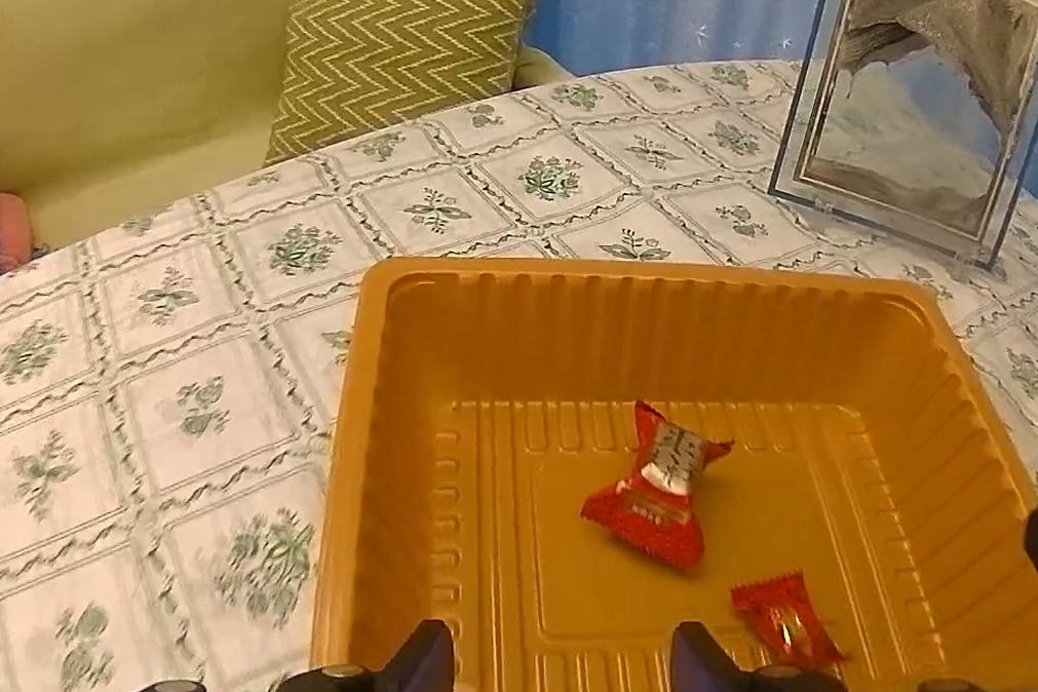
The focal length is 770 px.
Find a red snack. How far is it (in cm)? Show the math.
Pixel: (643, 508)
Opposite edges: (635, 545), (687, 430)
Size in pixels = sqrt((687 - 635)**2 + (545 - 430)**2) = 126 px
Actual size ~ 5.2 cm
Depth = focal length * actual size / size in pixels = 770 * 5.2 / 126 = 31.8 cm
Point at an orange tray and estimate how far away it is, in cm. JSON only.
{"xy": [494, 383], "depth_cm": 35.3}
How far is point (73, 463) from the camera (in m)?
0.310
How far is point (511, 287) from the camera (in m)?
0.326
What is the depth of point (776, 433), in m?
0.364
